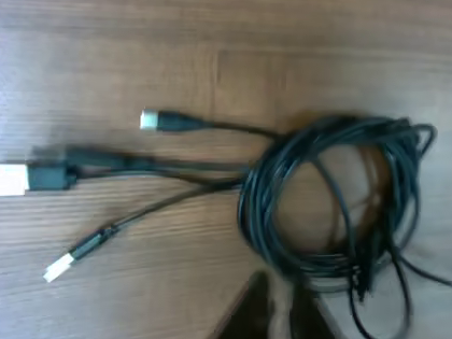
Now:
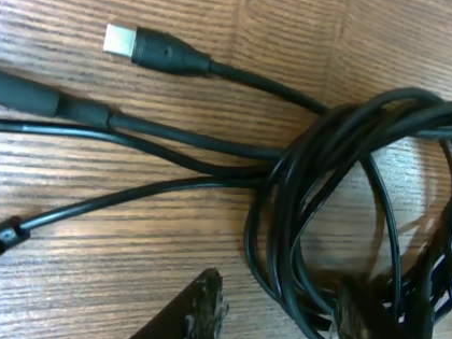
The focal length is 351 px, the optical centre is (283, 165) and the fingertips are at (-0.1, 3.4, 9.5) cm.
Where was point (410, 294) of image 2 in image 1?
[365, 251]
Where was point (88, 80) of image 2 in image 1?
[134, 142]
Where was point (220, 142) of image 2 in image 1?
[214, 165]
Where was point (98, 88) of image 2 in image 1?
[140, 146]
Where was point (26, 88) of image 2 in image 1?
[107, 156]
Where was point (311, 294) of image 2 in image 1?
[285, 253]
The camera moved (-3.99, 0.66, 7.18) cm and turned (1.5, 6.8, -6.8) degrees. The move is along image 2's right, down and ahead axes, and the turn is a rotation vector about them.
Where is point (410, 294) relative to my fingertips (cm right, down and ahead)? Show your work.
Match in image 1: (365, 251)
Lens distortion: small
Without the rotation = (365, 251) rotated by (-1.5, -6.8, 6.8) degrees = (311, 266)
Disparity in x = 311 - 410 = -99 px
Pixels from centre = 311 - 283 = 28 px
Depth = (focal length * move right - pixels from centre * move ahead) / disparity = (351 * (-3.99) - 28 * 7.18) / (-99) = (-1400.49 - 201.04) / (-99) = -1601.53 / (-99) = 16.2 cm
Right of the camera = (x - centre x) * depth / focal length = (410 - 283) * 16.2 / 351 = 5.9 cm
Down from the camera = (y - centre y) * depth / focal length = (294 - 165) * 16.2 / 351 = 6.0 cm
Offset = (right, down, depth) - fingertips = (5.9, 6.0, 16.2) - (-0.1, 3.4, 9.5) = (6.0, 2.6, 6.7) cm
Between the fingers? no
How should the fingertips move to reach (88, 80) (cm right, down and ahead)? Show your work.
Match in image 1: (134, 142)
Lens distortion: small
Without the rotation = (134, 142) rotated by (-1.5, -6.8, 6.8) degrees = (86, 129)
Disparity in y = 129 - 80 = 49 px
Pixels from centre = 129 - 165 = -36 px
Depth = (focal length * move down - pixels from centre * move ahead) / disparity = (351 * 0.66 - (-36) * 7.18) / 49 = (231.66 - (-258.48)) / 49 = 490.14 / 49 = 10.0 cm
Right of the camera = (x - centre x) * depth / focal length = (88 - 283) * 10.0 / 351 = -5.6 cm
Down from the camera = (y - centre y) * depth / focal length = (80 - 165) * 10.0 / 351 = -2.4 cm
Offset = (right, down, depth) - fingertips = (-5.6, -2.4, 10.0) - (-0.1, 3.4, 9.5) = (-5.5, -5.8, 0.5) cm
Between the fingers? no
